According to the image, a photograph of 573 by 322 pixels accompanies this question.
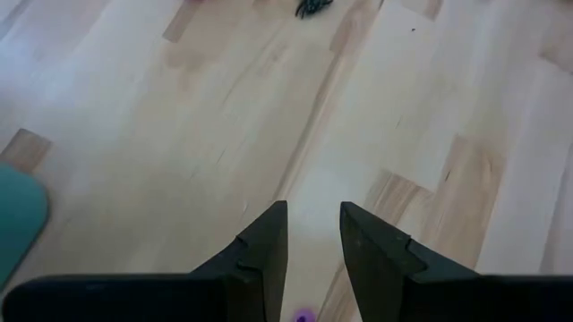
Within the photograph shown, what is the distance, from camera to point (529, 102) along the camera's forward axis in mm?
220

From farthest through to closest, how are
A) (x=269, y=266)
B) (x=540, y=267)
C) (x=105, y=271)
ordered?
(x=540, y=267) → (x=105, y=271) → (x=269, y=266)

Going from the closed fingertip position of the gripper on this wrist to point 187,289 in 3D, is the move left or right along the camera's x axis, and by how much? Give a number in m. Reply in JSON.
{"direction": "left", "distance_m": 0.022}

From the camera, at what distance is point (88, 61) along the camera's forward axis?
0.191 metres

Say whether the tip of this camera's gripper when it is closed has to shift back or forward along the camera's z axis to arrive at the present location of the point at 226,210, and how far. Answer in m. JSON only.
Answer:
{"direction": "forward", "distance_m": 0.074}

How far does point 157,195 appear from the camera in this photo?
0.593 feet

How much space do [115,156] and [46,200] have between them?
0.045m

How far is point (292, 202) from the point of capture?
18.8 cm

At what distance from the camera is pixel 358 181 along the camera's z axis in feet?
0.641

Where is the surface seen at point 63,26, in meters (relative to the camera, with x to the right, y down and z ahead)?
(-0.153, -0.093, 0.194)

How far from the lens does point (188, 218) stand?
0.180 meters

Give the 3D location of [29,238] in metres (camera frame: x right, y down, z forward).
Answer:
(-0.143, 0.041, 0.158)

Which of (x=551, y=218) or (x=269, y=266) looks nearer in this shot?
(x=269, y=266)

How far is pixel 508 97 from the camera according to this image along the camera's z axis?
218 mm

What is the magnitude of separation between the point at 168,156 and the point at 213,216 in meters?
0.048

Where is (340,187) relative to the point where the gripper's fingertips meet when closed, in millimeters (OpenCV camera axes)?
(24, -3, 84)

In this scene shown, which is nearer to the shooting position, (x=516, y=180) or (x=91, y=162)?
(x=91, y=162)

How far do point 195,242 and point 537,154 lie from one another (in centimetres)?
25.0

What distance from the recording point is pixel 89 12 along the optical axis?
197 millimetres

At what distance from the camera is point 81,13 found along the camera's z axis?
19.6 cm

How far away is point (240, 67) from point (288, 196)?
0.095 m

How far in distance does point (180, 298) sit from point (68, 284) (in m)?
0.014

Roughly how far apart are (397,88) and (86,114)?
0.695ft

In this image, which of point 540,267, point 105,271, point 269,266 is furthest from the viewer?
point 540,267

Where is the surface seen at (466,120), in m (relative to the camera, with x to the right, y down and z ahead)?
(0.130, -0.032, 0.211)

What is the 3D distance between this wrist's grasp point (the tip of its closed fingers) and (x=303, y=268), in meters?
0.086

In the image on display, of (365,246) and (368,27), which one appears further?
(368,27)
